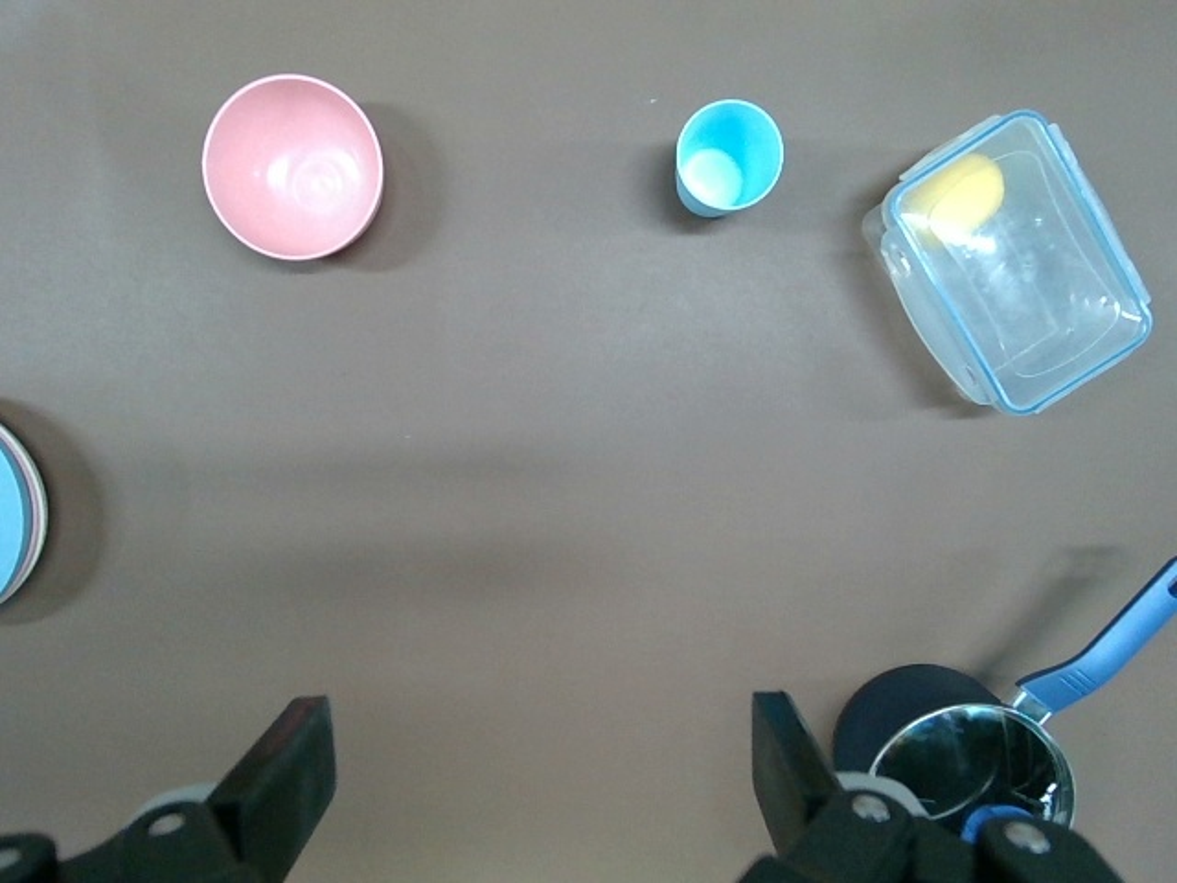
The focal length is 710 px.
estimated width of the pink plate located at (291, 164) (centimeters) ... 13.4
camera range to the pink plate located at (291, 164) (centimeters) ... 56.8
